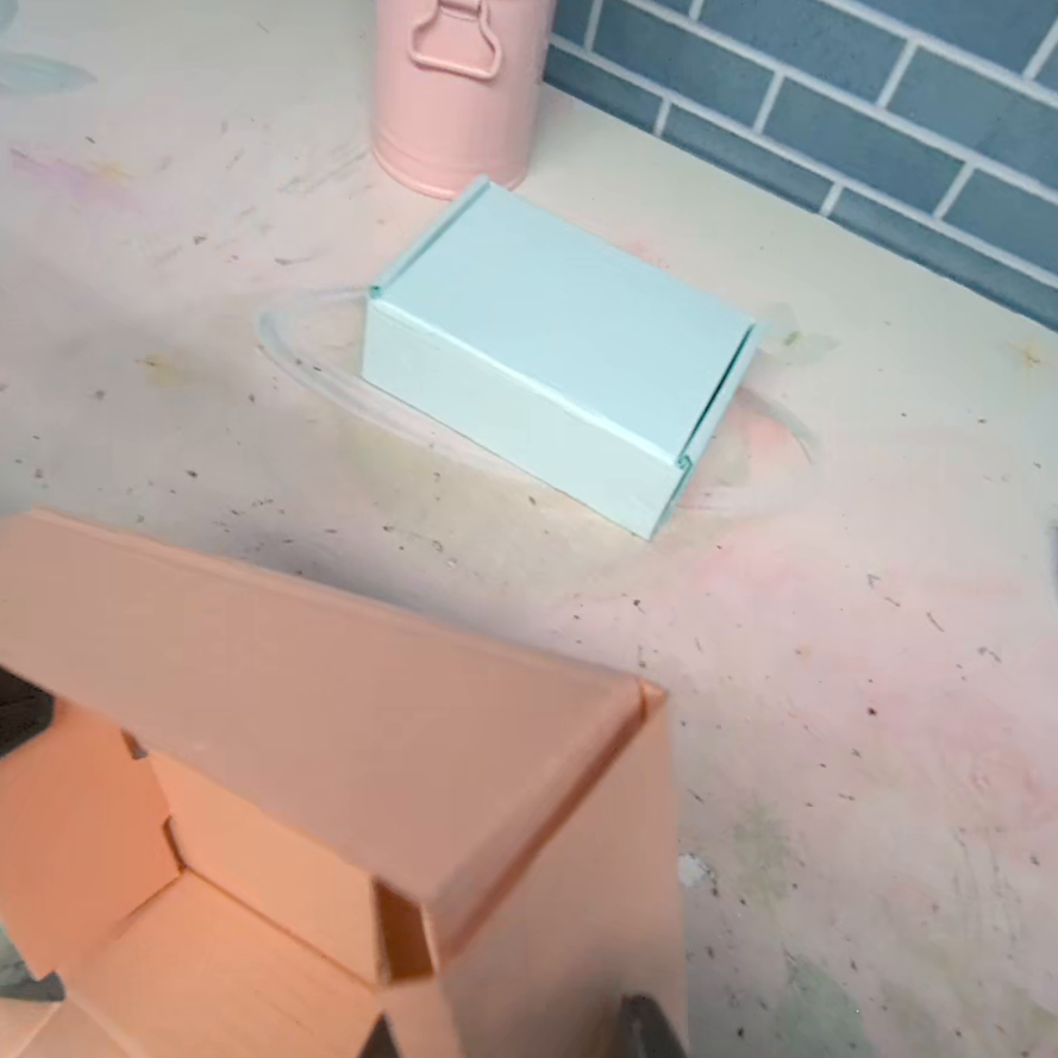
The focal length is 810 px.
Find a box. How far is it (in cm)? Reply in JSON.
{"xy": [555, 349], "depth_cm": 34.2}
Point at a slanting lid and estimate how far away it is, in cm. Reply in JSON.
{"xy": [507, 279], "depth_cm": 35.9}
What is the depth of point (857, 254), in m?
0.495
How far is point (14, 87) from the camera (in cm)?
43.9
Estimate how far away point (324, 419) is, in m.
0.356
